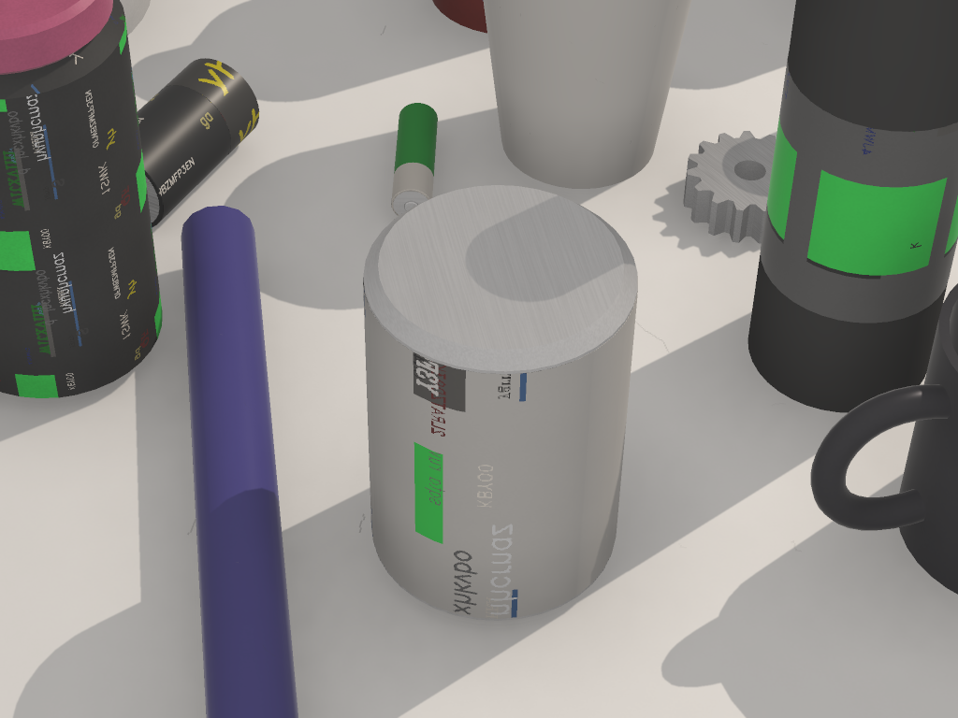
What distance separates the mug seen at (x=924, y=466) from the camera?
61.8 cm.
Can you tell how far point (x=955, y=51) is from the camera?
58.6 cm.
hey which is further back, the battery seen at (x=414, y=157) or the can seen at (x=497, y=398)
The battery.
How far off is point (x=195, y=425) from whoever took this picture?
64.8 cm.
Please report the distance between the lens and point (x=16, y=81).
59.2 cm.
